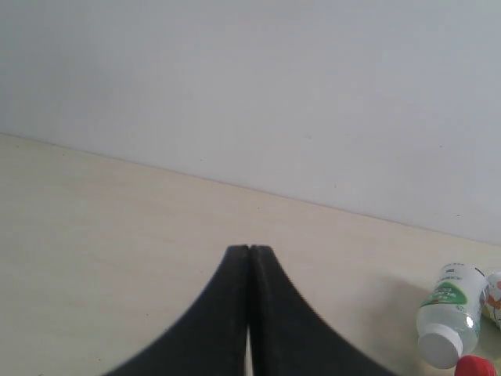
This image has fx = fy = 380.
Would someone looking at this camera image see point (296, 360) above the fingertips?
no

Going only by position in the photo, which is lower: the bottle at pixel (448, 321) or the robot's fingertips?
the bottle at pixel (448, 321)

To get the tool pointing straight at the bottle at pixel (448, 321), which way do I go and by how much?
right by 0.208 metres; down by 0.222 metres

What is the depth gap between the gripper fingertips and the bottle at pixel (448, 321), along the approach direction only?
0.229 metres

